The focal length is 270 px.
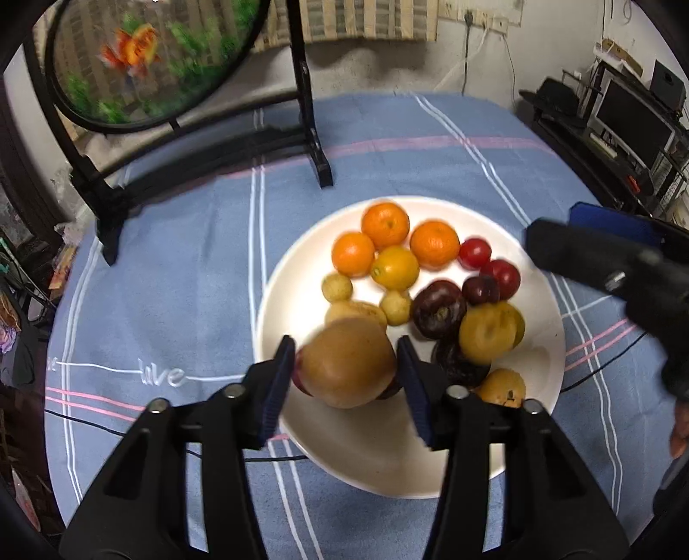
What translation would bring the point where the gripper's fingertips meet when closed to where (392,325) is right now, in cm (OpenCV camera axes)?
(3.8, 0.6, 7.1)

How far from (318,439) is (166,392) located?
0.15 metres

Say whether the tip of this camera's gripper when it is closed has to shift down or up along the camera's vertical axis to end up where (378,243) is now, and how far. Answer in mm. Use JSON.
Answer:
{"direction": "up", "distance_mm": 60}

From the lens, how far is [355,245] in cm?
21.2

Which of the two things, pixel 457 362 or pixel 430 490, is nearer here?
pixel 430 490

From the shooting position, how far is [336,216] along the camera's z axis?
0.24 meters

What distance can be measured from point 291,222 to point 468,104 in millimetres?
442

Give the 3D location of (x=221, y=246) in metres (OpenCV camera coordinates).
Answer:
(-0.135, -0.029, 0.268)

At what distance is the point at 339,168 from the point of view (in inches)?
12.99

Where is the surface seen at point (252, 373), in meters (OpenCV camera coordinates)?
(-0.034, 0.037, 0.089)

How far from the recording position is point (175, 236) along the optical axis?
0.28 metres

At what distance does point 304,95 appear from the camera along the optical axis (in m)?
0.26

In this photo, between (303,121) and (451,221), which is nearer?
(451,221)

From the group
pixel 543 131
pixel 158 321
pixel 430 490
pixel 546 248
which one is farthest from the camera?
pixel 543 131

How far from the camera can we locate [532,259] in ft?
0.25

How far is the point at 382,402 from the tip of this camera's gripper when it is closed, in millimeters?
82

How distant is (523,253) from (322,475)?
259 millimetres

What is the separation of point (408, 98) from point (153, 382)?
579mm

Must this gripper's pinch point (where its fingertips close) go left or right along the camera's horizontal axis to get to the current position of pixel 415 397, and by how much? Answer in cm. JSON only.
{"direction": "right", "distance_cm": 2.5}

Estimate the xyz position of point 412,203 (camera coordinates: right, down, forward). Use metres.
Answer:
(0.066, -0.067, 0.246)

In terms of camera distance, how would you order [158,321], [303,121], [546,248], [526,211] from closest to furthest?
[546,248], [158,321], [526,211], [303,121]

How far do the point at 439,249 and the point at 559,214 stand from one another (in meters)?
0.22

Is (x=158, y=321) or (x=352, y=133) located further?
(x=352, y=133)

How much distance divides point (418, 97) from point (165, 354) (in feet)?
1.87

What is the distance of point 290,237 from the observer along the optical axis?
27.5 cm

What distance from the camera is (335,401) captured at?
0.10m

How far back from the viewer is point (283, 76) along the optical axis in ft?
2.37
